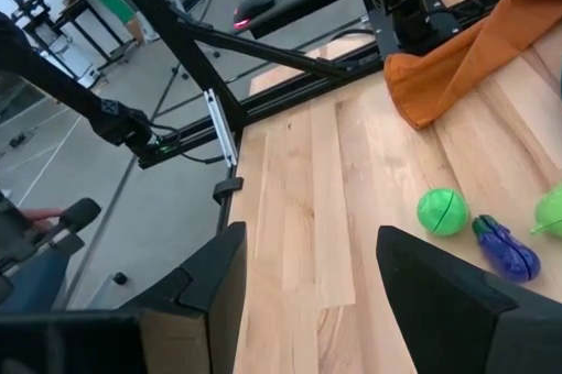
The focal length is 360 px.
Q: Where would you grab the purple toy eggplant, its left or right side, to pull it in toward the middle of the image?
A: left
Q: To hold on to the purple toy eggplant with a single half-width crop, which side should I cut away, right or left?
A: left
